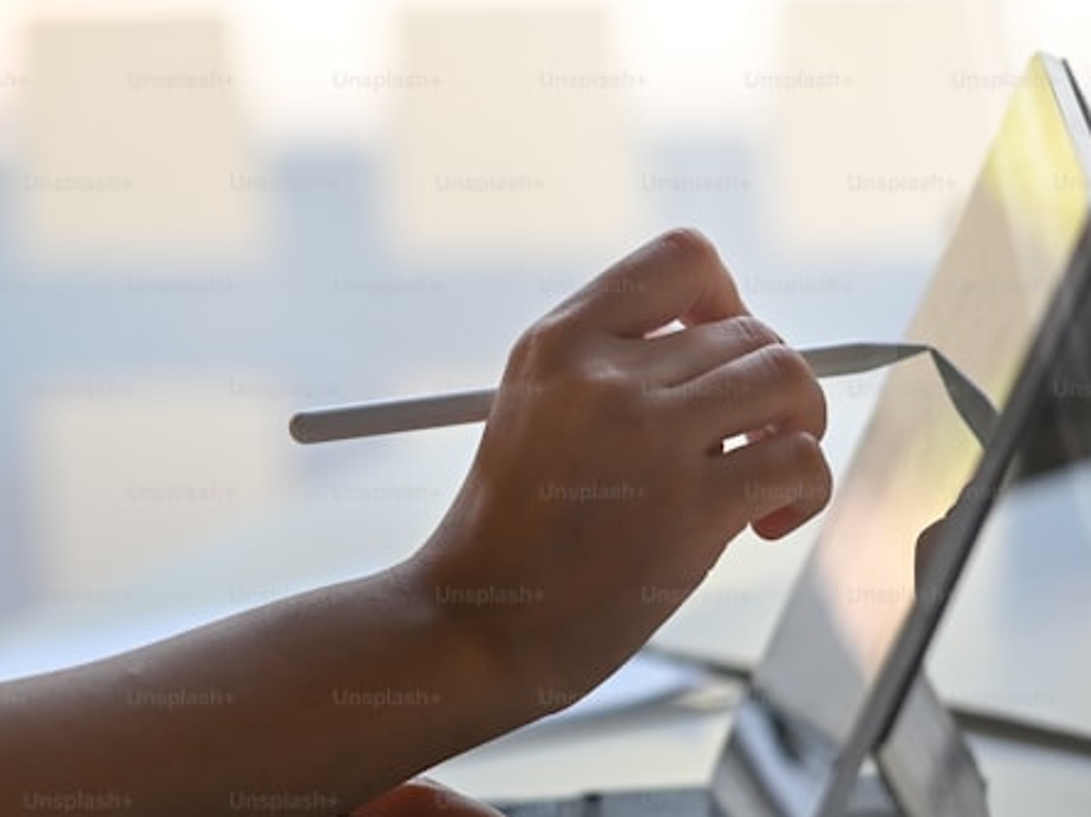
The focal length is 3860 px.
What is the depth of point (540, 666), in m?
0.933
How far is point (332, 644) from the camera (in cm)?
92.6
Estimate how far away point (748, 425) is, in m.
0.915
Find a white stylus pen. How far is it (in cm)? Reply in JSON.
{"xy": [484, 396], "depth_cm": 96.3}
